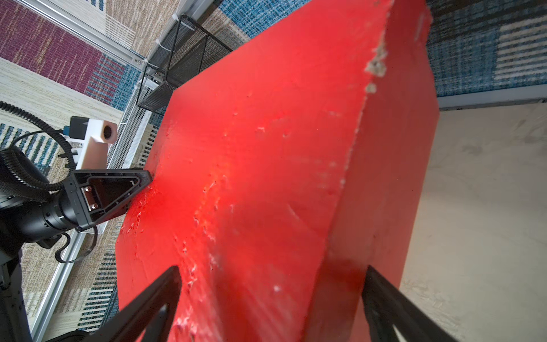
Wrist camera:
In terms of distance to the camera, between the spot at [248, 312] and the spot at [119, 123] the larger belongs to the spot at [119, 123].
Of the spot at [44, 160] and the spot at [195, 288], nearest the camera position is the spot at [195, 288].
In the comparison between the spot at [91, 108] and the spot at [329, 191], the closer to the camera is the spot at [329, 191].
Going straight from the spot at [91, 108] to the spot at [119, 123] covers 3.0 inches.
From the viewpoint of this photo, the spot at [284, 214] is 3.5 inches away.
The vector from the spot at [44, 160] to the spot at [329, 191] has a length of 31.3 inches.
